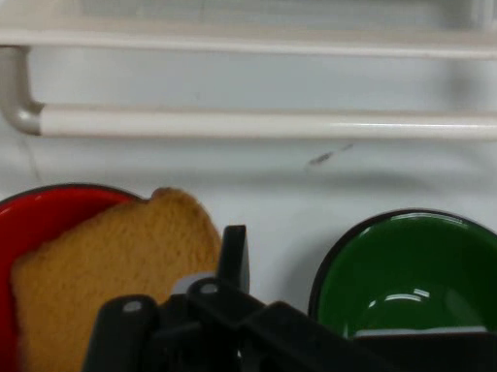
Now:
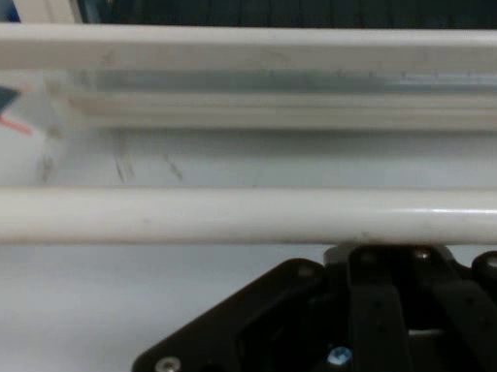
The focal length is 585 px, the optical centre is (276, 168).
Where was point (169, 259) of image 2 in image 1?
[140, 58]
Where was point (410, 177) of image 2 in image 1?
[327, 9]
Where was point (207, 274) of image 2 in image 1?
[170, 70]
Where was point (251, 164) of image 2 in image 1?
out of view
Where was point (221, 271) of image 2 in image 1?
[181, 68]
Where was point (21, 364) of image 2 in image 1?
hidden
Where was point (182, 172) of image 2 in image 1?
out of view
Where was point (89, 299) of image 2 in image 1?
[80, 82]
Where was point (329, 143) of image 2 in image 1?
out of view
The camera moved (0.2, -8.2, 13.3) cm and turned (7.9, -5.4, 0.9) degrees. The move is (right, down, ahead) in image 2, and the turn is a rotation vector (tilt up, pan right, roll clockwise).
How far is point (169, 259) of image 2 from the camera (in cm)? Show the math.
Match in image 1: (140, 58)
Lens distortion: small
With the camera's turn undone = (140, 58) rotated by (-7.9, 5.4, -0.9) degrees = (198, 143)
Parallax in y = 143 - 259 = -116 px
Pixels from centre = 143 - 168 = -25 px
Depth = (focal length * move down - pixels from centre * move ahead) / parallax = (585 * (-8.2) - (-25) * 13.3) / (-116) = (-4797 - (-332.5)) / (-116) = -4464.5 / (-116) = 38.5 cm
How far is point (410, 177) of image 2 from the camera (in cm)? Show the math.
Match in image 1: (327, 9)
Lens distortion: small
With the camera's turn undone = (327, 9) rotated by (-7.9, 5.4, -0.9) degrees = (379, 90)
Parallax in y = 90 - 177 = -87 px
Pixels from centre = 90 - 168 = -78 px
Depth = (focal length * move down - pixels from centre * move ahead) / parallax = (585 * (-8.2) - (-78) * 13.3) / (-87) = (-4797 - (-1037.4)) / (-87) = -3759.6 / (-87) = 43.2 cm
